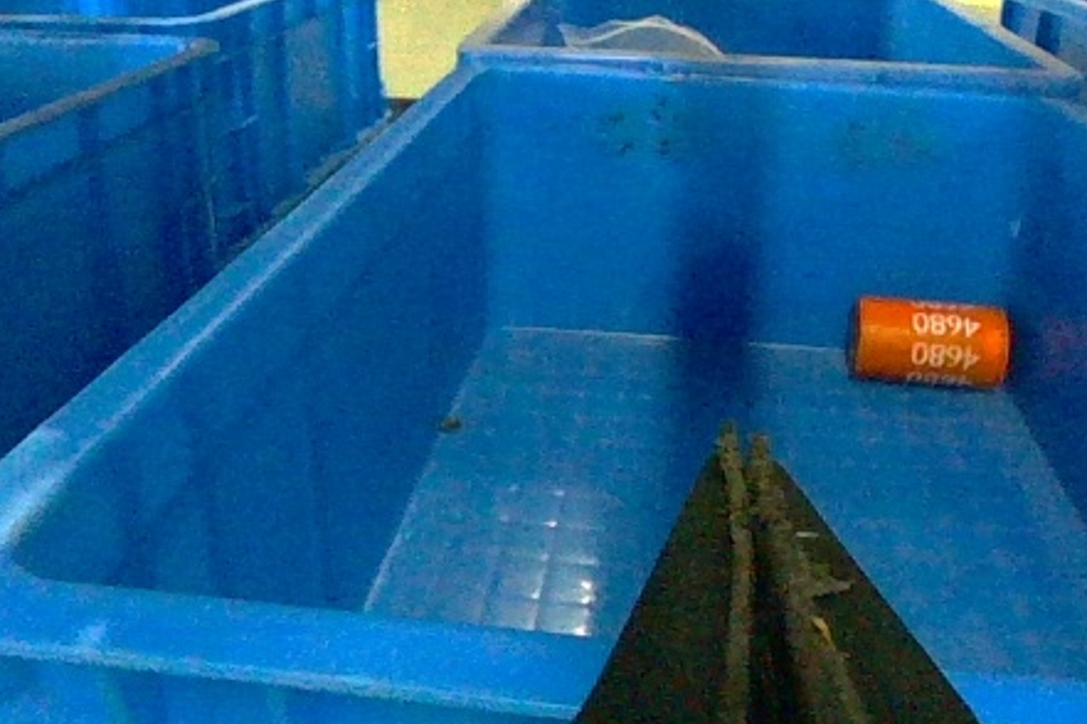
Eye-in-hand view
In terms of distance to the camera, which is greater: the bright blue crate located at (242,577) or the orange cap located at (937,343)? orange cap
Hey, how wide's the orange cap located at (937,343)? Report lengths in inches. 1.6
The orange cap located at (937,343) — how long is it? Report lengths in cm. 8.1
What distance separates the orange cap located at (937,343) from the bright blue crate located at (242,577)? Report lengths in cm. 37.3
